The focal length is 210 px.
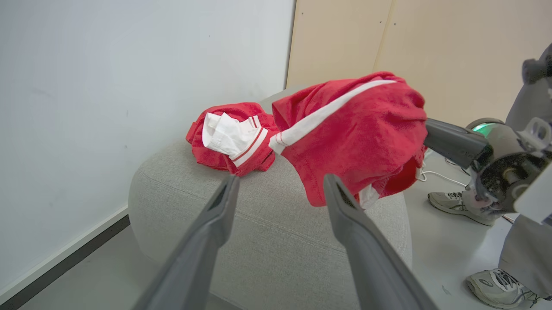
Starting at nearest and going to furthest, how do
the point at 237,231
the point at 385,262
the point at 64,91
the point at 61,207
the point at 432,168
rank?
the point at 385,262 < the point at 237,231 < the point at 64,91 < the point at 61,207 < the point at 432,168

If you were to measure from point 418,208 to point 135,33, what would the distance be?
1.188 meters

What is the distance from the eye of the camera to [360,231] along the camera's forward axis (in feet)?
0.237

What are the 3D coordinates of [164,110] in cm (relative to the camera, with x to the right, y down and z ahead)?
(-37.4, -18.2, 69.8)

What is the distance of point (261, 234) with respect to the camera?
0.332m

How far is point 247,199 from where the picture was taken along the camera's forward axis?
360 millimetres

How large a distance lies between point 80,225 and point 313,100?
703mm

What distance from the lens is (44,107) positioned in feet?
1.349

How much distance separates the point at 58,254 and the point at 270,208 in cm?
58.2

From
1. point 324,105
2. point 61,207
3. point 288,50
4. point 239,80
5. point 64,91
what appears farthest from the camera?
point 288,50

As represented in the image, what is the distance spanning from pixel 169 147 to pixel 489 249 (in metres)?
1.116

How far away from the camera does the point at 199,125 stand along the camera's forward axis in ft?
1.313

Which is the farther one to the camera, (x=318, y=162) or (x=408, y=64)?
(x=408, y=64)

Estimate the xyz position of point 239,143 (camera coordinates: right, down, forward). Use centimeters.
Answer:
(-6.1, -3.5, 35.7)

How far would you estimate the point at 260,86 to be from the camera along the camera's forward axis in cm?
128.2

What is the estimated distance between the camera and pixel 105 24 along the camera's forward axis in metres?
0.468

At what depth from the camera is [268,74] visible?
4.414ft

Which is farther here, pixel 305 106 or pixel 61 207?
pixel 61 207

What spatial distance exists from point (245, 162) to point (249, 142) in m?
0.036

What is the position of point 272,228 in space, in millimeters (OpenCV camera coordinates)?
(-6, 101, 332)

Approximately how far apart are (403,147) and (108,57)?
660mm

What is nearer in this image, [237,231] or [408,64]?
[237,231]

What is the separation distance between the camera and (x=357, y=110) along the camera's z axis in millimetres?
155
